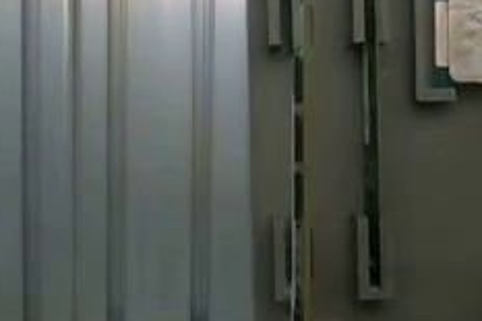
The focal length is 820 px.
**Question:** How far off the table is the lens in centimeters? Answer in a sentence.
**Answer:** The camera is at 37.6cm.

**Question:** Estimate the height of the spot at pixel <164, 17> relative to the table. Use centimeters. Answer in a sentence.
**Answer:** Its height is 0.0cm.

